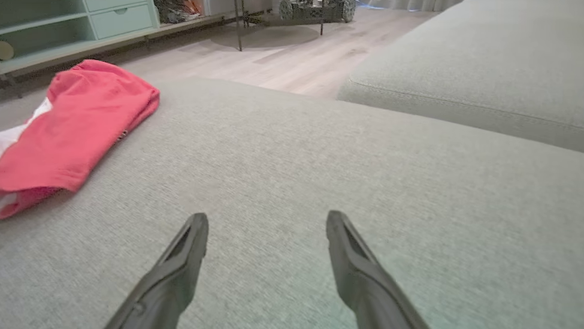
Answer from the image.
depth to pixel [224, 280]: 0.143m.
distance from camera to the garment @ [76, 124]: 0.258m.
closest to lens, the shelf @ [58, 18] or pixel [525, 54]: Pixel [525, 54].
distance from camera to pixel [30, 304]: 0.136m.
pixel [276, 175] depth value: 0.217m.
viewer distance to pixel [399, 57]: 0.567m.
